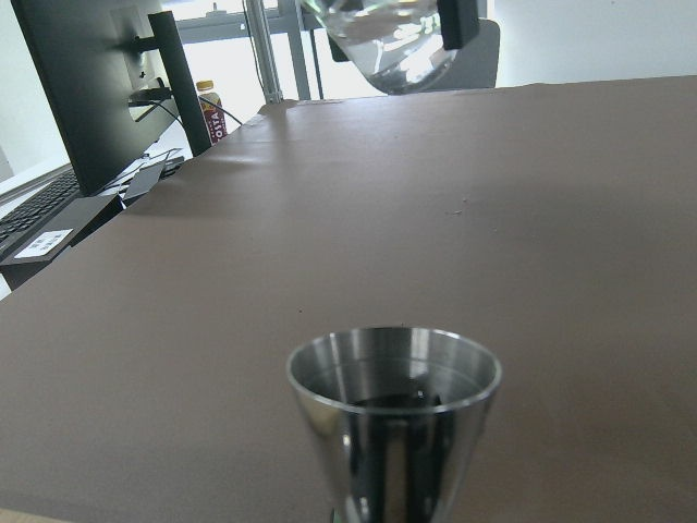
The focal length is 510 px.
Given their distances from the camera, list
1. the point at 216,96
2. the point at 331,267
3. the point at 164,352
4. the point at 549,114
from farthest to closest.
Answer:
the point at 216,96 → the point at 549,114 → the point at 331,267 → the point at 164,352

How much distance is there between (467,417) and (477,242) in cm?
43.9

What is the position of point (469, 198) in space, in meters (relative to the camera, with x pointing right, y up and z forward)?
(0.146, 0.079, 0.611)

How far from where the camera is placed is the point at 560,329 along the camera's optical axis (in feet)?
1.29

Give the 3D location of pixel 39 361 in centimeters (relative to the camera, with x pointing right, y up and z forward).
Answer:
(-27.2, -8.5, 44.4)

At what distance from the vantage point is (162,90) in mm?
911

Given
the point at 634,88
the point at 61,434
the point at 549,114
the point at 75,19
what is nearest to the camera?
the point at 61,434

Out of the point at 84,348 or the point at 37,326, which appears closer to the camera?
the point at 84,348

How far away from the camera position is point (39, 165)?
130.8cm

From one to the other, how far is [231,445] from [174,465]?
3.7cm

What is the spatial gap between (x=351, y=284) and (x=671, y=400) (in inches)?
10.58

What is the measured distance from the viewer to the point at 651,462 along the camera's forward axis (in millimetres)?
288

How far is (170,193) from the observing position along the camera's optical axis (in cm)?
75.6

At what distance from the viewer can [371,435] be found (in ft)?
0.31

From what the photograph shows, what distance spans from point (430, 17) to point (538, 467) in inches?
9.78

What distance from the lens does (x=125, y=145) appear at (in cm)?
80.2

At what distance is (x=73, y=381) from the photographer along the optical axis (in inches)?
16.28

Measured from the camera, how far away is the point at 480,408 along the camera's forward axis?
102 millimetres

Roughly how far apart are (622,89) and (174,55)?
0.80 metres

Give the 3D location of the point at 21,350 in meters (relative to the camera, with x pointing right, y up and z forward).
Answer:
(-0.300, -0.079, 0.462)

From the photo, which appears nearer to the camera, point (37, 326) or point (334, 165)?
point (37, 326)

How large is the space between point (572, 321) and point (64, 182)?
1.08 metres
